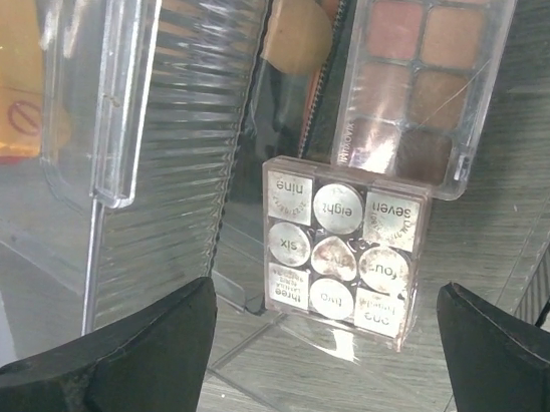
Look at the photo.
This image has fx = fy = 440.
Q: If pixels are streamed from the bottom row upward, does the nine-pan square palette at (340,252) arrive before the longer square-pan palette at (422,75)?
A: yes
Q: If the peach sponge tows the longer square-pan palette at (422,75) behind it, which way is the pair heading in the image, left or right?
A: left
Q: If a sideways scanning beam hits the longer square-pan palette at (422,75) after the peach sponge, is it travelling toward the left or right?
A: right
